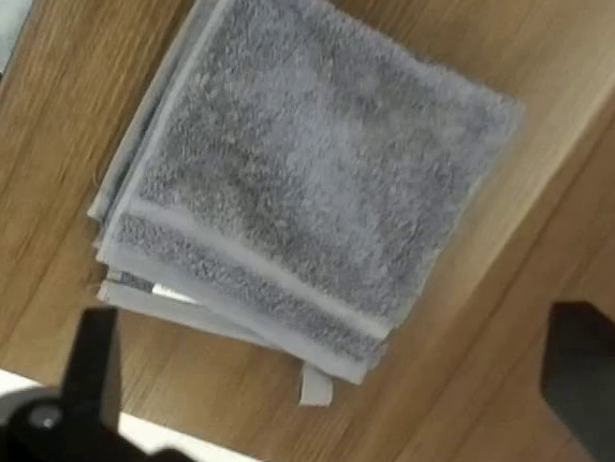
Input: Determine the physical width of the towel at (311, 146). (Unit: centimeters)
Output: Maybe 17.1 cm.
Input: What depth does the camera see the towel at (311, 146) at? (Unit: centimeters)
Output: 38.4 cm from the camera.
